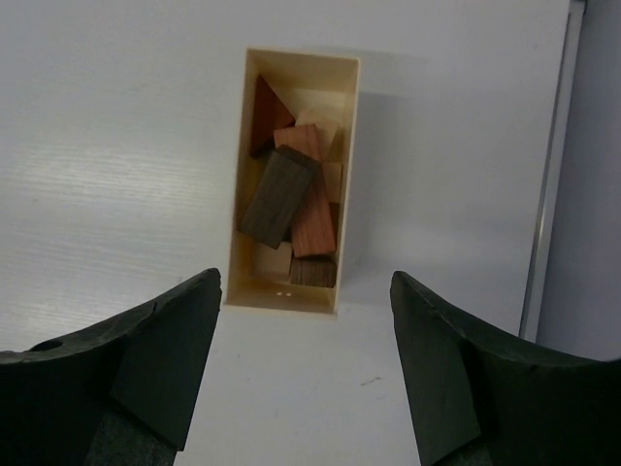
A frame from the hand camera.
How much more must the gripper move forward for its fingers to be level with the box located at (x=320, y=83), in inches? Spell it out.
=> Seven inches.
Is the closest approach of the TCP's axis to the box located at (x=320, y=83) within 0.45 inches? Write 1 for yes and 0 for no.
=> 0
